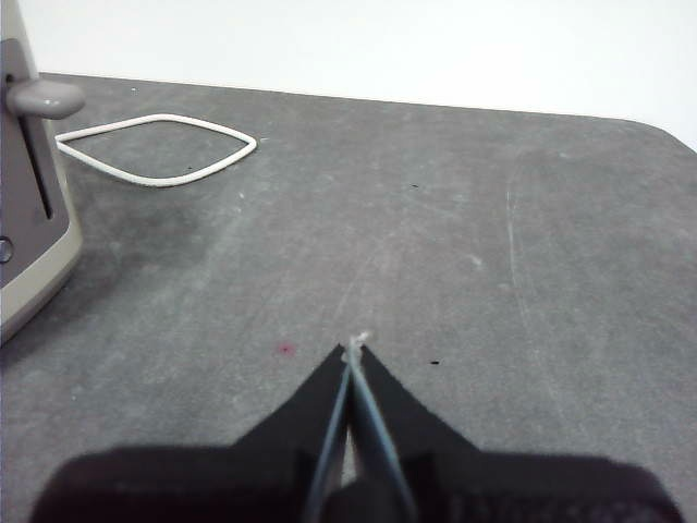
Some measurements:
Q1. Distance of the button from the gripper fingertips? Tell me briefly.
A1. The button sits 21.5 cm from the gripper's fingertips.

